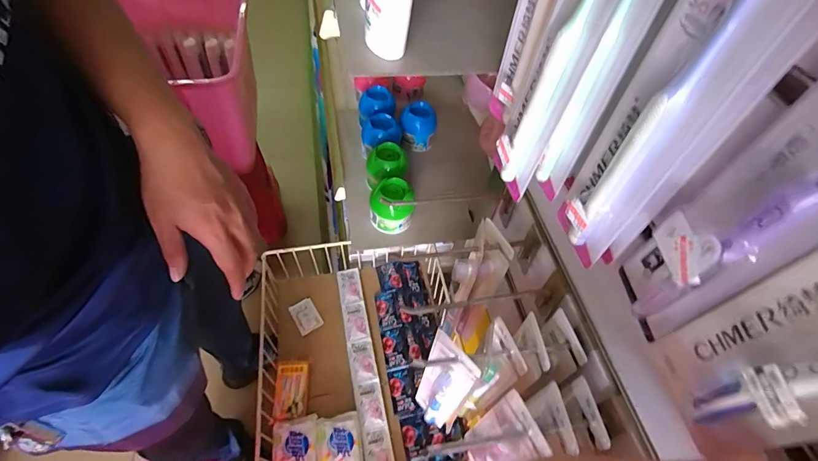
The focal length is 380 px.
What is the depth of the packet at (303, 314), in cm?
76.0
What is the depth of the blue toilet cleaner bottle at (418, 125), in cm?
67.3
